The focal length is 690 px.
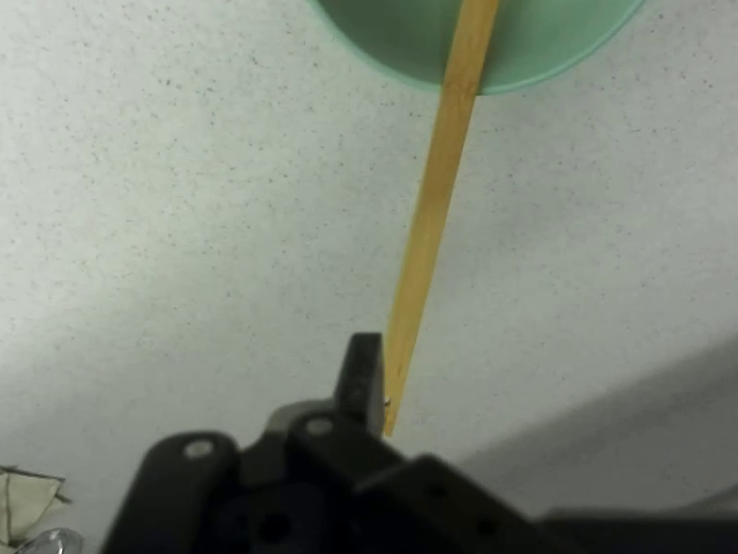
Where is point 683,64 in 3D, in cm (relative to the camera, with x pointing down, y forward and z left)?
(-13.0, 40.6, -19.3)

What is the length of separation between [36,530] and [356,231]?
1.456 feet

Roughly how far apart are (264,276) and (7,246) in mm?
161

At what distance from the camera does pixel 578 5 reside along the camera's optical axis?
1.032 ft

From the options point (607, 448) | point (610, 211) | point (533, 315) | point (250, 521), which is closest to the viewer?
point (250, 521)

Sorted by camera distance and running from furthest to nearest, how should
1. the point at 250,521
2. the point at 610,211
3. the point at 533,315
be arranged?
the point at 533,315 > the point at 610,211 > the point at 250,521

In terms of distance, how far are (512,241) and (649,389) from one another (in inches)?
8.88

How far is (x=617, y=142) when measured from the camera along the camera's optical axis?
439 millimetres

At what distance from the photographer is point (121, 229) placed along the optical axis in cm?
46.1

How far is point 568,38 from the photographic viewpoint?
312 millimetres

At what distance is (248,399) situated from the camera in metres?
0.58

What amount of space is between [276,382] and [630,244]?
0.977 feet

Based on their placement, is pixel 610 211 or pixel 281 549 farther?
pixel 610 211

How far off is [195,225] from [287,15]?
0.15m

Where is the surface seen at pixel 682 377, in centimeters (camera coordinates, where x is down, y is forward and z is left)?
(8.9, 59.3, -27.9)

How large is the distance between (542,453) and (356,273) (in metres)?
0.29

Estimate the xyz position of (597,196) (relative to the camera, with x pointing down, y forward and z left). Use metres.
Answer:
(-0.056, 0.467, -0.159)

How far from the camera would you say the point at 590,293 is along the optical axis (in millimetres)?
527

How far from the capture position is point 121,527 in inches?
3.76

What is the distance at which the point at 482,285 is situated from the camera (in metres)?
0.51

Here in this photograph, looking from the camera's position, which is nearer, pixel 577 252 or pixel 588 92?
pixel 588 92

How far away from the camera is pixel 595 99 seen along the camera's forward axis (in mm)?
418

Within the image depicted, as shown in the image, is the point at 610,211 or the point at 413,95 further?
the point at 610,211
